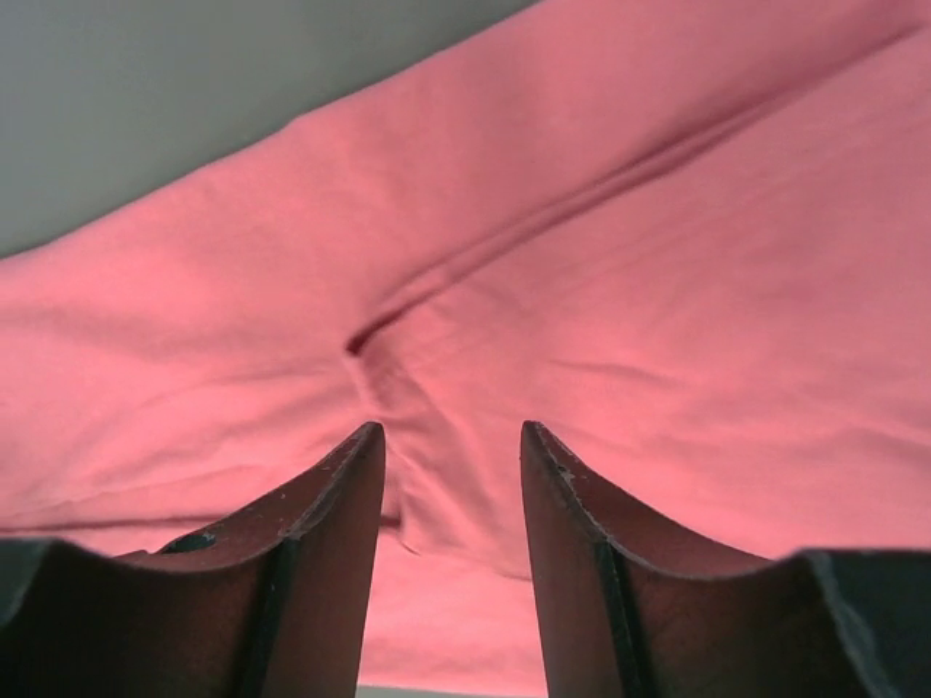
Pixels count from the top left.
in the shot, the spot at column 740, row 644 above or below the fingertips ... below
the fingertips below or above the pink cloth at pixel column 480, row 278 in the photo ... below
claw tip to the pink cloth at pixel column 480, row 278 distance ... 2.6 inches
